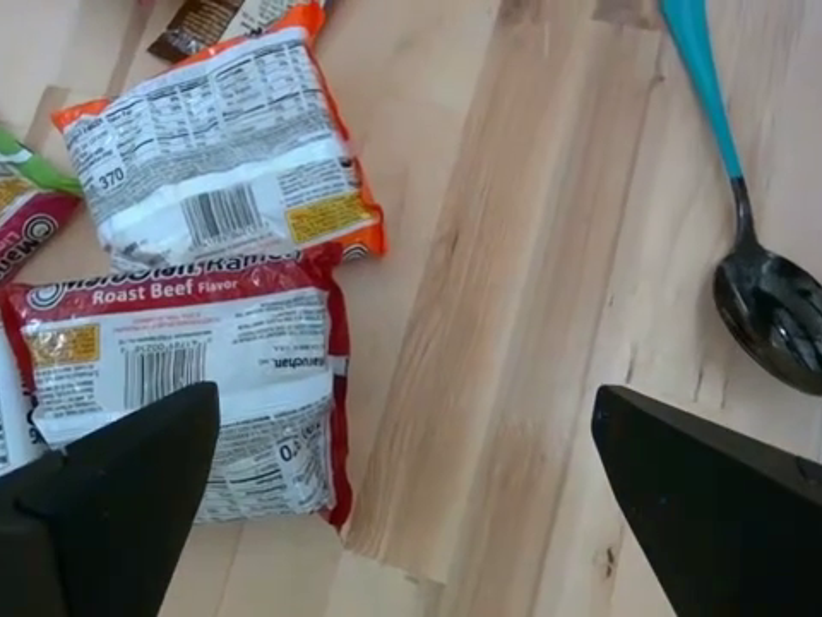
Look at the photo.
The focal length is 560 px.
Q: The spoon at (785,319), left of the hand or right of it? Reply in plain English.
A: The spoon at (785,319) lies to the gripper's right.
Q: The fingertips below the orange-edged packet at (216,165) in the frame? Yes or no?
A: Yes.
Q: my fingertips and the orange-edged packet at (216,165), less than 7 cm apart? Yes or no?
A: No.
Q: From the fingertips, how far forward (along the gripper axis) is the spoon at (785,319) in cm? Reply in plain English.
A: Measured along the approach axis, the fingertips are short of the spoon at (785,319) by 9.4 cm.
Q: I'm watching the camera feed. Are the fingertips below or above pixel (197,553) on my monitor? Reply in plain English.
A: In the photo, the fingertips are above pixel (197,553).
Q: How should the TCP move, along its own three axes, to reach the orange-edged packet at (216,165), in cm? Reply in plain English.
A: The hand-frame displacement from the fingertips to the orange-edged packet at (216,165) is 7.0 cm to the left, 3.1 cm up and 14.5 cm forward.
